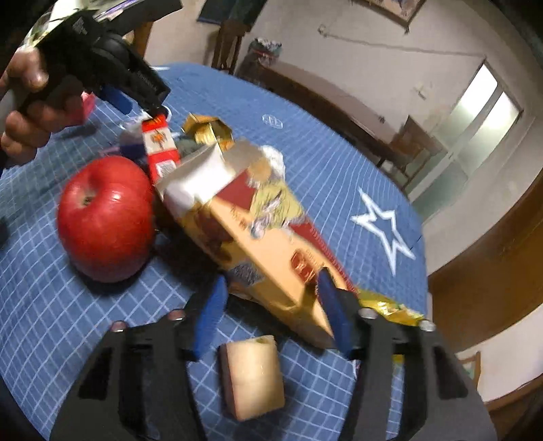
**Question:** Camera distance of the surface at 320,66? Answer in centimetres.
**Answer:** about 145.3 centimetres

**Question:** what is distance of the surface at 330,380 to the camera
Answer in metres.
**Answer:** about 0.130 metres

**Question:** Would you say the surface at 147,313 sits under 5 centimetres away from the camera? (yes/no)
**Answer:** no

